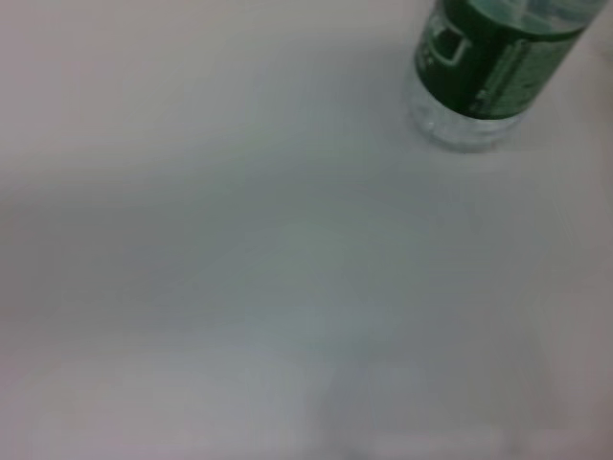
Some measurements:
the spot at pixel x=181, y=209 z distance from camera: 25.0 cm
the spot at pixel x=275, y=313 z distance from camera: 23.6 cm
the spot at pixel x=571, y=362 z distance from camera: 24.2 cm
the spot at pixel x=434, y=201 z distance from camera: 26.5 cm
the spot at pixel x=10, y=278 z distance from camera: 23.0 cm
